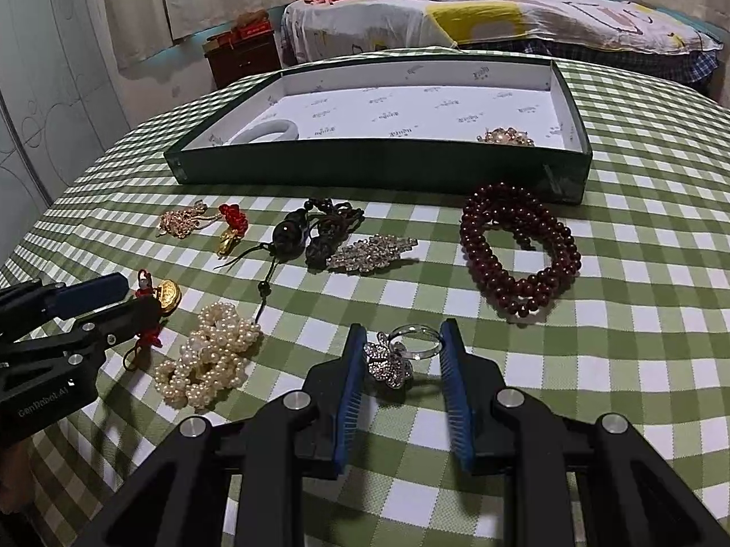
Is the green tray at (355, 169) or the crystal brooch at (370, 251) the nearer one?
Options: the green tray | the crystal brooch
the crystal brooch
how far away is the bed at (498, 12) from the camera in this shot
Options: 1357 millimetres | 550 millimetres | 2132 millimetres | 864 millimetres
550 millimetres
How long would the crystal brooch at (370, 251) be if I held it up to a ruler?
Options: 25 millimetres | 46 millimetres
46 millimetres
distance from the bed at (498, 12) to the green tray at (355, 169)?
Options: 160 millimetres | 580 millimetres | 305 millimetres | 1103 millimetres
580 millimetres
